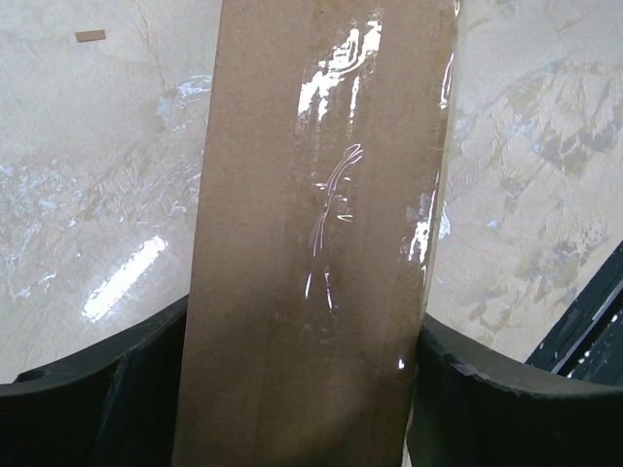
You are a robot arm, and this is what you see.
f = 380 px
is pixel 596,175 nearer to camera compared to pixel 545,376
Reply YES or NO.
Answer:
NO.
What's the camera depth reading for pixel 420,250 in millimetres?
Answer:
98
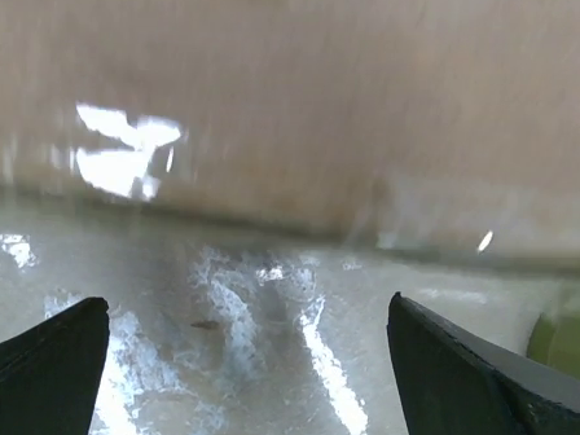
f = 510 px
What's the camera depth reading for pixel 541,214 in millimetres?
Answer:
258
